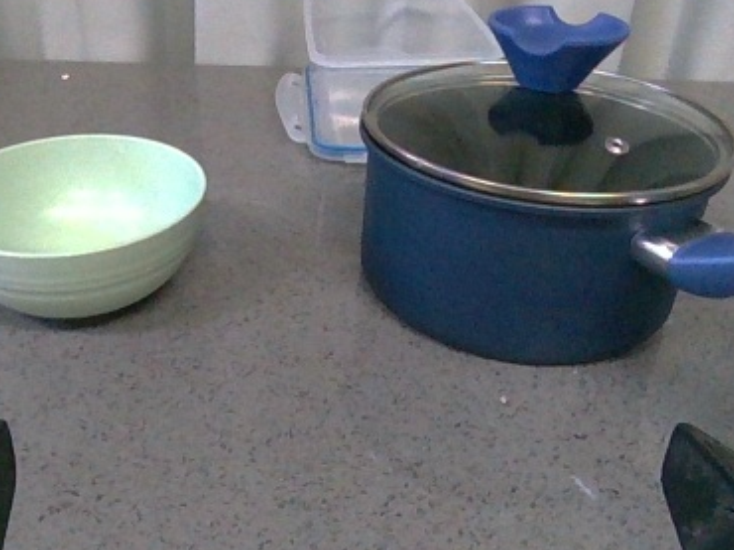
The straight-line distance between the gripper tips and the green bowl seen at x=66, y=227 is three hundred sixty-eight millimetres.
